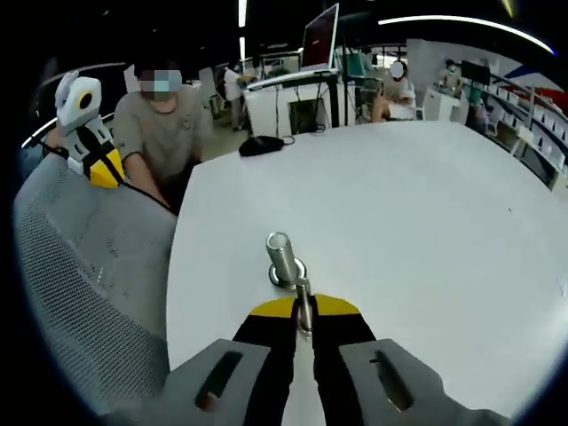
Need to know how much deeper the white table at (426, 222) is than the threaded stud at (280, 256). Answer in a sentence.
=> Depth difference is 7.5 centimeters.
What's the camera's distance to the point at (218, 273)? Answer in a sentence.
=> It's 20.5 centimeters away.
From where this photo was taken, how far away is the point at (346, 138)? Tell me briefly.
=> Somewhere near 45.8 centimeters.
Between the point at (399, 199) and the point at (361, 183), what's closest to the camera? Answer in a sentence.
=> The point at (399, 199) is nearer the lens.
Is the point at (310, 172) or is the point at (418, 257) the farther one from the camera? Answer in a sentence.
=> The more distant is the point at (310, 172).
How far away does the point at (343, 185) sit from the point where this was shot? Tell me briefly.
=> 30.2 centimeters, roughly.
